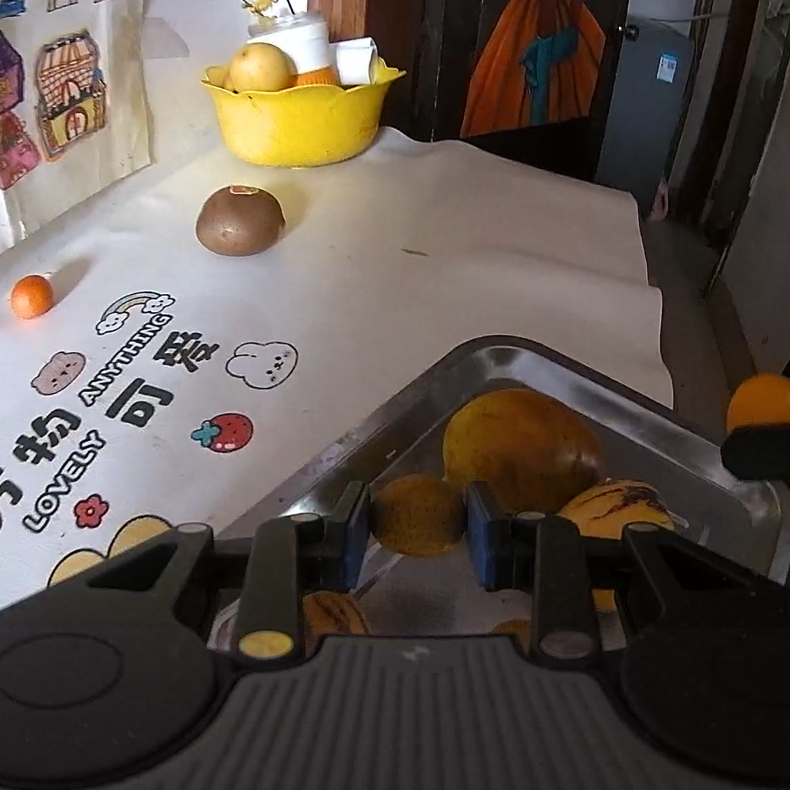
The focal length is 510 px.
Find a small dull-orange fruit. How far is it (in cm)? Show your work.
Pixel: (417, 515)
Edges: (414, 557), (421, 473)
Apparent size = √((421 − 414)² + (557 − 473)²) = 84 px
True size ≈ 2.5 cm
Distance from the camera = focal length × true size / apparent size = 510 × 2.5 / 84 = 15.2 cm
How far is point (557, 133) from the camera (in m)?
1.16
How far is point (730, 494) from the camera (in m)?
0.22
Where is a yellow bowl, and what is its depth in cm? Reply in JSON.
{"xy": [302, 120], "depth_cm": 42.9}
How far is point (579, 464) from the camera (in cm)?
19.3
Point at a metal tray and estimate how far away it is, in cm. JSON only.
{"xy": [676, 439], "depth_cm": 24.0}
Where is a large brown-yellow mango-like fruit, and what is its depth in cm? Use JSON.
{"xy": [523, 446], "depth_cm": 19.1}
